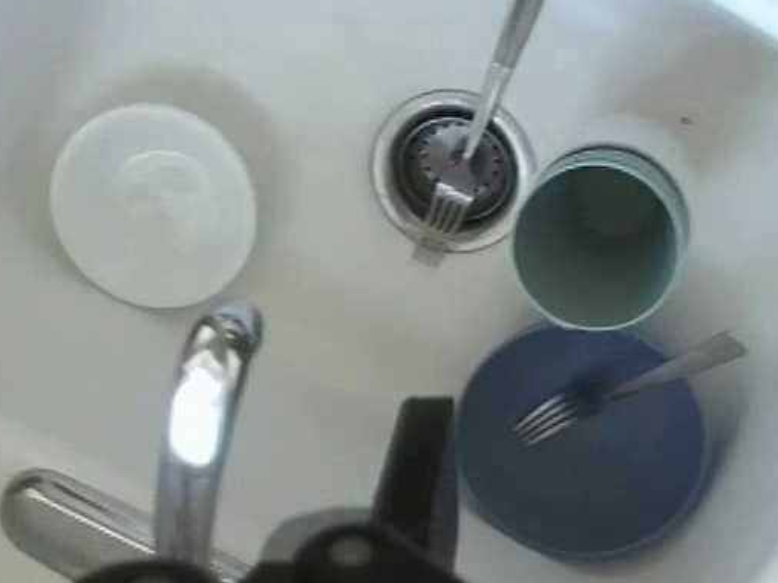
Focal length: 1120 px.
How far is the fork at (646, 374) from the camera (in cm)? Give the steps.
True span ~ 16.2 cm
Edges: (515, 431), (733, 338)
Span in pixels = sqrt((733 - 515)**2 + (431 - 338)**2) = 237 px
Distance = focal length * true span / span in pixels = 1120 * 16.2 / 237 = 76.6 cm
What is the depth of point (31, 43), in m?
0.70
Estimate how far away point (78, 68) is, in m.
0.74
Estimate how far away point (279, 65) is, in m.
0.75
